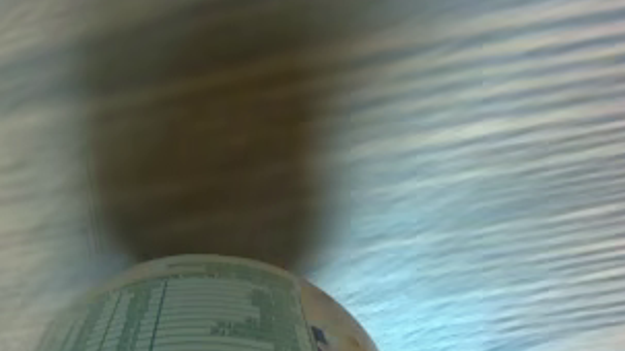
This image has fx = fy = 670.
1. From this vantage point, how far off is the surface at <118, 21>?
About 132 mm.
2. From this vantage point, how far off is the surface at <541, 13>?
About 137 mm.
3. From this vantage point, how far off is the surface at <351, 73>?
About 139 mm.
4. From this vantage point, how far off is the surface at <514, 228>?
About 152 mm.
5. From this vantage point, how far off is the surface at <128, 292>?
About 98 mm.
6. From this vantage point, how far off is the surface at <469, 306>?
About 158 mm.
